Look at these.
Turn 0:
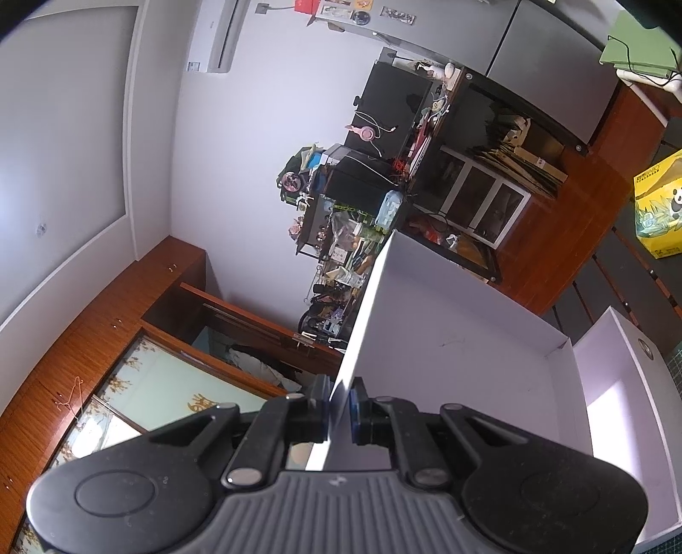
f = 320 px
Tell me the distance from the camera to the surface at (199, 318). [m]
3.10 metres
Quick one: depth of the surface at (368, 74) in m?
1.49 metres
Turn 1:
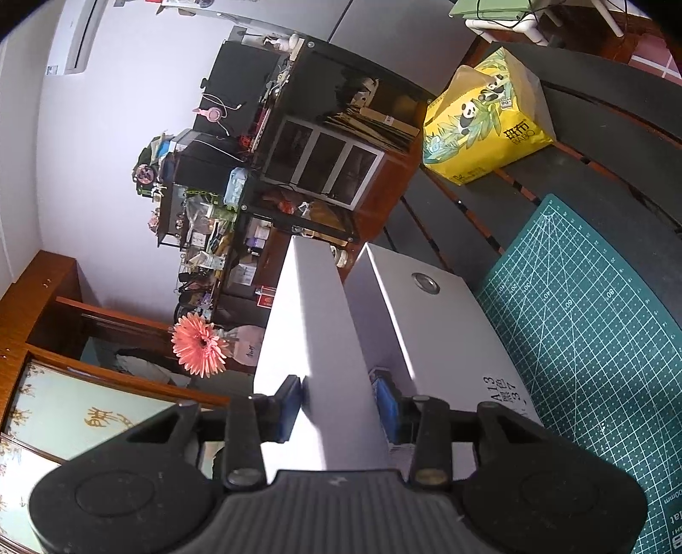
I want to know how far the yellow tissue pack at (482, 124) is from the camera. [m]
0.22 metres
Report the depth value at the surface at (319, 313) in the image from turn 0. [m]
2.55 metres
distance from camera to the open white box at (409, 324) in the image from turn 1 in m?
0.20 metres
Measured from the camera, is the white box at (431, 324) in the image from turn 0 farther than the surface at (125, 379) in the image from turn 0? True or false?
False
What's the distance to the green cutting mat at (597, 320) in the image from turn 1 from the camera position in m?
0.16 metres
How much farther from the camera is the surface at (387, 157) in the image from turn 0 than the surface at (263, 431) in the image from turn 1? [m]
1.65 metres
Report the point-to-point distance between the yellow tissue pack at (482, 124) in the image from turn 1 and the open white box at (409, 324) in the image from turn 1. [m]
0.19 metres
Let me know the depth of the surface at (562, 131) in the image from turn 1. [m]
0.19 metres
